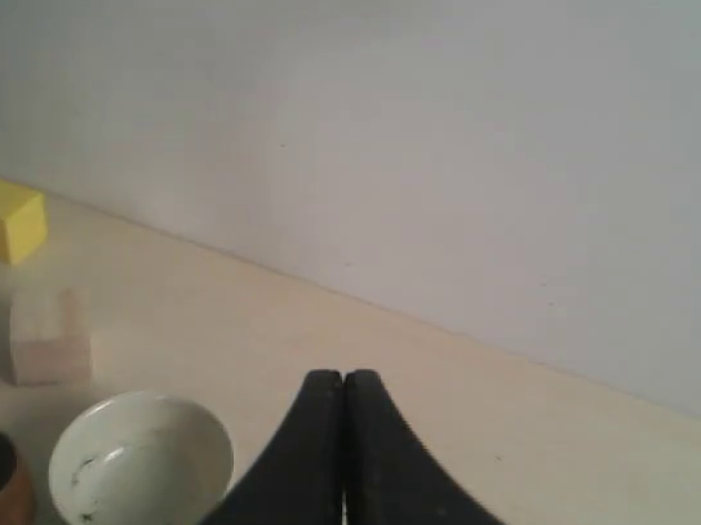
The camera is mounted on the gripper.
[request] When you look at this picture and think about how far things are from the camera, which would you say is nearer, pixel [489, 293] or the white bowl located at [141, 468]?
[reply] the white bowl located at [141, 468]
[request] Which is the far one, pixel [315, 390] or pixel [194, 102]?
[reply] pixel [194, 102]
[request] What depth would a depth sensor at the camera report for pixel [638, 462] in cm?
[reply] 61.5 centimeters
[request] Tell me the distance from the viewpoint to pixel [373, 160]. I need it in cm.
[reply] 61.2 centimeters
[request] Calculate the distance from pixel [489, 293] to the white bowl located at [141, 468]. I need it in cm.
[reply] 37.0 centimeters
